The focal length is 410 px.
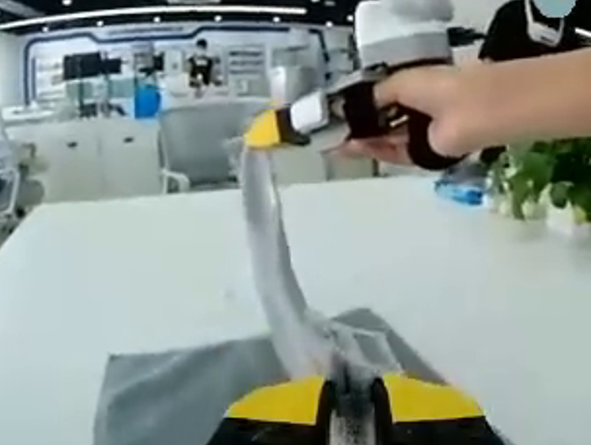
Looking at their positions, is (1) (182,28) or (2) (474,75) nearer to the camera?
(2) (474,75)

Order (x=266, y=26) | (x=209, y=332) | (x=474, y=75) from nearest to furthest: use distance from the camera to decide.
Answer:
(x=474, y=75) → (x=209, y=332) → (x=266, y=26)

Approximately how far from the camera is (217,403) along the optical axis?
0.396 metres

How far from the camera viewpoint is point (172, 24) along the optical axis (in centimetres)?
566.0

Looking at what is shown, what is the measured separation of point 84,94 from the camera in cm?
507.9

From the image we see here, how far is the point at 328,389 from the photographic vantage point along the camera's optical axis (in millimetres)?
104

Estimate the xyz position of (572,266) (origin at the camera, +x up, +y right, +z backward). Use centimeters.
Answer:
(-9.3, 51.2, -64.8)

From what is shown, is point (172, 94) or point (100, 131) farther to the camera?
point (172, 94)

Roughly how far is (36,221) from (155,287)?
0.514 metres

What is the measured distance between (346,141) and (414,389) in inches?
8.98

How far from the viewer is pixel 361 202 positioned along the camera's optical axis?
1053 mm

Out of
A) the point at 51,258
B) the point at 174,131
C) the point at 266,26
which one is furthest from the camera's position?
the point at 266,26

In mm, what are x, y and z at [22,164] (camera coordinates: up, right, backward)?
(352, -1980, -2471)

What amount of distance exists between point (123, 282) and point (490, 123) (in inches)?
23.67

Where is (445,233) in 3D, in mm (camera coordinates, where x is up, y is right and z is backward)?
(-25, 316, -837)

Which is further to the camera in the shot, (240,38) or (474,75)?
(240,38)

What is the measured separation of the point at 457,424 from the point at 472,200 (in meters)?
1.045

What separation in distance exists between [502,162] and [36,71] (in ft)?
22.814

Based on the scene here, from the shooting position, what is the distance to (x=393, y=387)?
100 mm

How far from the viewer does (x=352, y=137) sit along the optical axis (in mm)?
298

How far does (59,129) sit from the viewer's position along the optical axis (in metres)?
2.562

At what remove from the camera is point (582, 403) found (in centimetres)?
33.8

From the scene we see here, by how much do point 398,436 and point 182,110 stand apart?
8.284 feet
